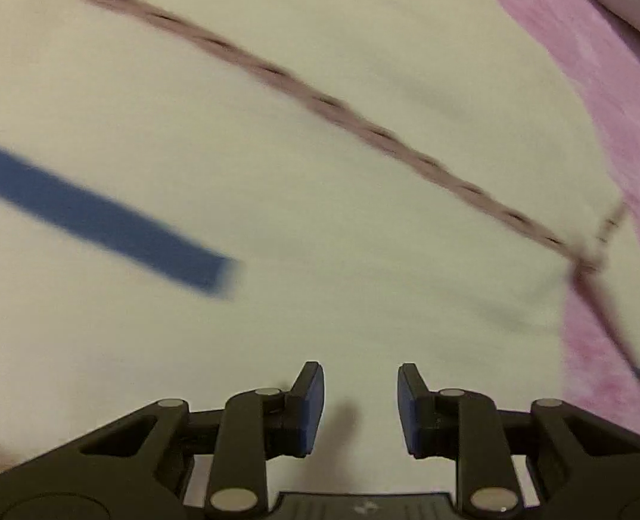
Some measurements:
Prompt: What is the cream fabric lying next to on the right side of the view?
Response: The cream fabric is next to a pink mottled surface.

Prompt: What's the spatial distance between the spot at (314, 154) and the point at (308, 435)?
Response: Around 15.9cm.

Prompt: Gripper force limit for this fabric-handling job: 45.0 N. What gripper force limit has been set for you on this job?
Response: The gripper force limit is 45.0 N.

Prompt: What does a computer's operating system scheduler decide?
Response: Which process runs next

Prompt: Quick one: how much further out is the point at (59, 327) than the point at (308, 435)?
Response: Looks like 5.6cm.

Prompt: the depth at the point at (225, 376)?
Response: Maybe 18.5cm.

Prompt: How much distance separates the camera from the spot at (314, 154)?
Response: The spot at (314, 154) sits about 22.6cm away.

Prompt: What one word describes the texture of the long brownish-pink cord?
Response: Braided

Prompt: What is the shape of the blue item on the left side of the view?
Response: A long, straight strip

